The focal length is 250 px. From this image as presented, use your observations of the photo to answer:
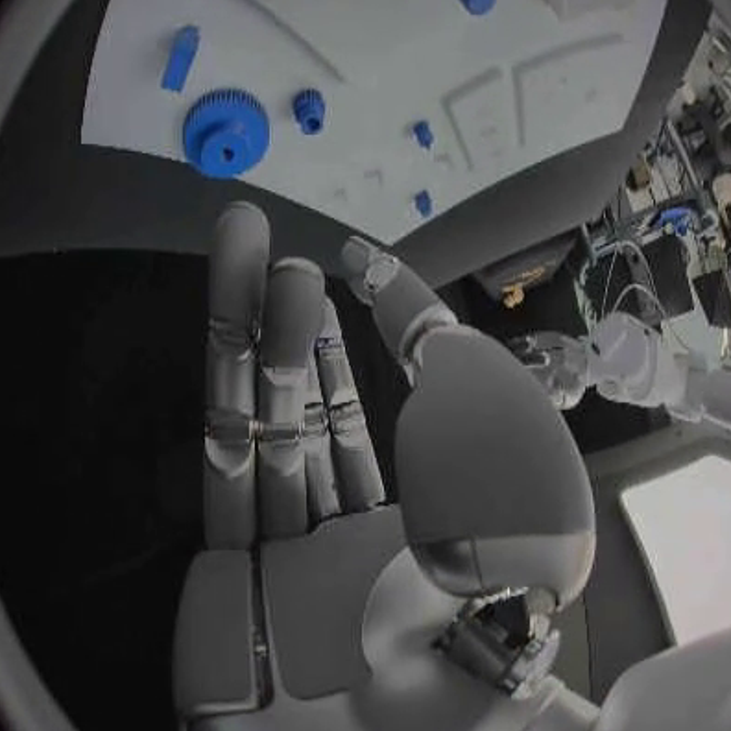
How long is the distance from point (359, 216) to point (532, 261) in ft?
4.923

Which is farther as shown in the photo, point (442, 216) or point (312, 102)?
point (442, 216)

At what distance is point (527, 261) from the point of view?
1.290 meters

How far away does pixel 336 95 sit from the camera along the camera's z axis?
0.135 m

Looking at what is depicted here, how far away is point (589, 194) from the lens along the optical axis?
12.81 inches

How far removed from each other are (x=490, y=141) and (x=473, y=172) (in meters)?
0.056

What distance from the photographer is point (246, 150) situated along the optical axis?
5.20 inches

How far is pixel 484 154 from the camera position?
0.698 feet

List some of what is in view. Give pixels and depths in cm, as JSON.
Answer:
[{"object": "gear", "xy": [224, 130], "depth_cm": 11.3}]

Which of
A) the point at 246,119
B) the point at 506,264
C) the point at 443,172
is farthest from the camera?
the point at 506,264

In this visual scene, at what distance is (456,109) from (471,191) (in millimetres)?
152

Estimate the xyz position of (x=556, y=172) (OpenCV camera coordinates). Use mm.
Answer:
(283, -236, 260)

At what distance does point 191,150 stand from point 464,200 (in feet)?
1.106

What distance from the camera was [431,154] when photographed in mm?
212

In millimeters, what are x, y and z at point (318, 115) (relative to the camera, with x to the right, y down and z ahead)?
(-33, -127, 127)

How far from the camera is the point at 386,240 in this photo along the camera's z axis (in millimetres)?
373

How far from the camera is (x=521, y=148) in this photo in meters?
0.209

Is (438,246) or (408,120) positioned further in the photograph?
(438,246)
